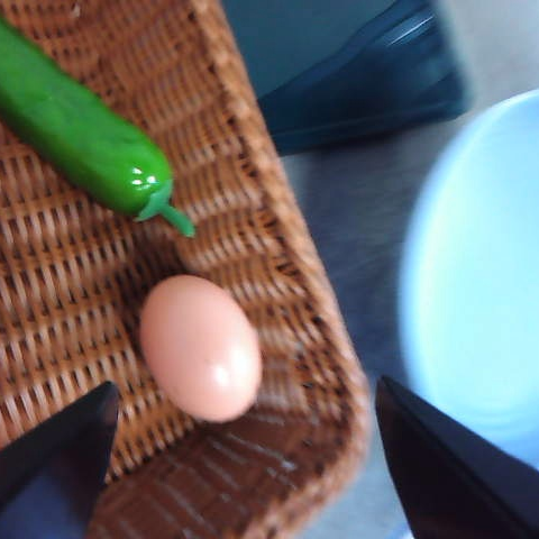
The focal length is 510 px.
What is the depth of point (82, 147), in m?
0.192
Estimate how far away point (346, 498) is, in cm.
27.6
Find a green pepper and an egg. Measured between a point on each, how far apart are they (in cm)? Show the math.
Green pepper: pixel (101, 152), depth ≈ 19.3 cm
Egg: pixel (199, 339), depth ≈ 19.3 cm
Gap across the image ≈ 8.0 cm
Depth gap = 19.3 − 19.3 = 0.0 cm
Straight-line distance = √(gap across the image² + depth gap²) = √(8.0² + 0.0²) = 8.0 cm
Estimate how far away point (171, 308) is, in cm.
19.8
